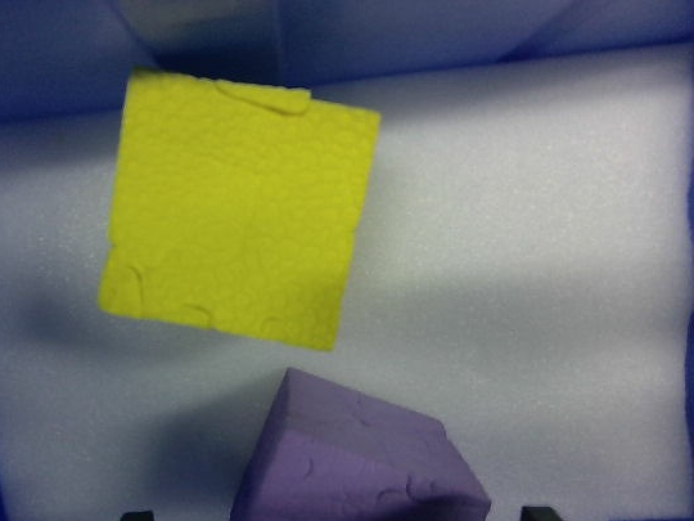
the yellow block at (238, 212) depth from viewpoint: 14 centimeters
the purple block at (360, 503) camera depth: 16 centimeters
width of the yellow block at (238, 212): 6 centimeters
